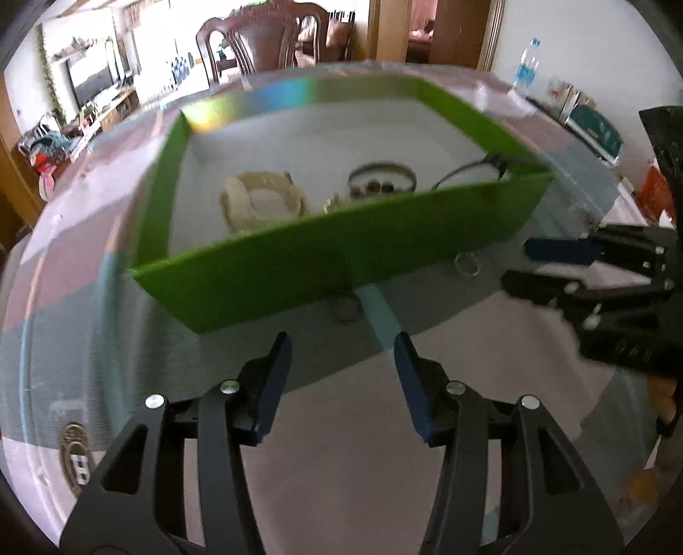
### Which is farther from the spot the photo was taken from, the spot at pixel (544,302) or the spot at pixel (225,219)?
The spot at pixel (225,219).

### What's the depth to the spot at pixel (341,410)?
12.8 cm.

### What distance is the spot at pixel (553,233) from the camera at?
20.3 cm.

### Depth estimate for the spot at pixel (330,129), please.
27.2 cm.

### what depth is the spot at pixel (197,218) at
19.8 cm.

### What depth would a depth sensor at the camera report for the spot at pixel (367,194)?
21.0 cm.

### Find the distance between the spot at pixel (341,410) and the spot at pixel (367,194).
16.2 cm.

